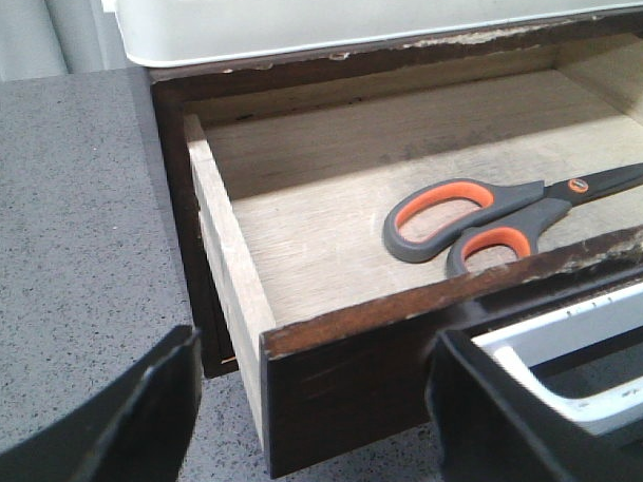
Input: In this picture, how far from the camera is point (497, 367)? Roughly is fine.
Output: 10 centimeters
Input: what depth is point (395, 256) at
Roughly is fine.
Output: 27 centimeters
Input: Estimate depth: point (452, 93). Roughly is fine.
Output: 38 centimeters
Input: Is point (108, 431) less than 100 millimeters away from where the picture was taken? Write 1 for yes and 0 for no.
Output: 1
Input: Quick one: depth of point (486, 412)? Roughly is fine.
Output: 9 centimeters
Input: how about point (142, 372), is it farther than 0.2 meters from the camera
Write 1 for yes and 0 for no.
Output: 0
